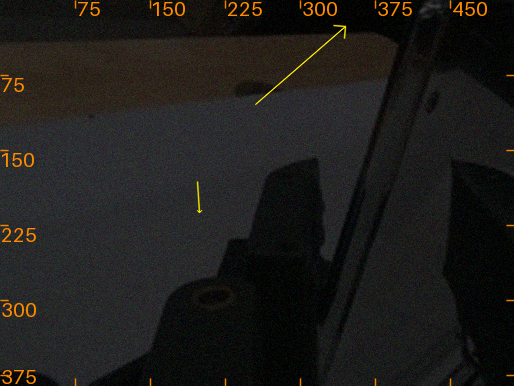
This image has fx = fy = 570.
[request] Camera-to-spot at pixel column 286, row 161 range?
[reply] 33.6cm.
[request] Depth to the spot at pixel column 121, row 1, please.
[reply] 192.0cm.
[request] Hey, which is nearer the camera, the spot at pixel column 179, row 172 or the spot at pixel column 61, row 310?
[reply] The spot at pixel column 61, row 310.
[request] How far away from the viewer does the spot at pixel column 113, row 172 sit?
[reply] 28.2cm.
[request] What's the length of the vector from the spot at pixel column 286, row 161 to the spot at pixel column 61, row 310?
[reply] 16.1cm.
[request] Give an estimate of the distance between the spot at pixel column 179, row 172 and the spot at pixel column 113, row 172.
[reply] 3.3cm.
